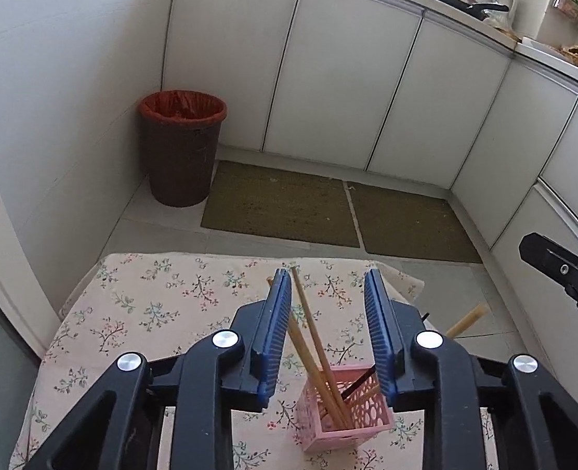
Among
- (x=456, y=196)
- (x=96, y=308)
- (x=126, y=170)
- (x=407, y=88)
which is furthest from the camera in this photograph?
(x=456, y=196)

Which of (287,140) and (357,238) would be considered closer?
(357,238)

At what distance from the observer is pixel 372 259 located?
969 millimetres

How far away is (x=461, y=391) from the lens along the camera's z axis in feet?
0.199

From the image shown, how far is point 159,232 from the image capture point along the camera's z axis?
2.860 ft

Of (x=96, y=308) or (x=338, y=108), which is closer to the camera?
(x=96, y=308)

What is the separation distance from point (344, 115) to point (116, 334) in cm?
96.2

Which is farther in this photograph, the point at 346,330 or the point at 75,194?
the point at 75,194

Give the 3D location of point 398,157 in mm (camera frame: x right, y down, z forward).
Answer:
(420, -294, 1157)

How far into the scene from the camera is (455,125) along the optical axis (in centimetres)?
104.6

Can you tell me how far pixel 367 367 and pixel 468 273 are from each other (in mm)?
876

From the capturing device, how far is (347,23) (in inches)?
32.24

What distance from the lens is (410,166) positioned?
1182 millimetres

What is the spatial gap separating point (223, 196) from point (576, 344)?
1155 millimetres

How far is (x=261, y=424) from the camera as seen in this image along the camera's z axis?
33.1 cm

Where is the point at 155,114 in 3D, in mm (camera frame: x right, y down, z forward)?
(-361, -306, 755)

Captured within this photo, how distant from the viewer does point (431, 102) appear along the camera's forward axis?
990 mm

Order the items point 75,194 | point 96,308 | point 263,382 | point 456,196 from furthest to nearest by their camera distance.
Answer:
point 456,196
point 75,194
point 96,308
point 263,382

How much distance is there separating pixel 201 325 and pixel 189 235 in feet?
1.708

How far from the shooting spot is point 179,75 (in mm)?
936

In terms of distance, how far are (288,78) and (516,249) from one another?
93.1 centimetres

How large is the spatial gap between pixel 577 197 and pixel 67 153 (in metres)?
1.222

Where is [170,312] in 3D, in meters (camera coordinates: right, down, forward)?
(-0.166, 0.109, 0.416)
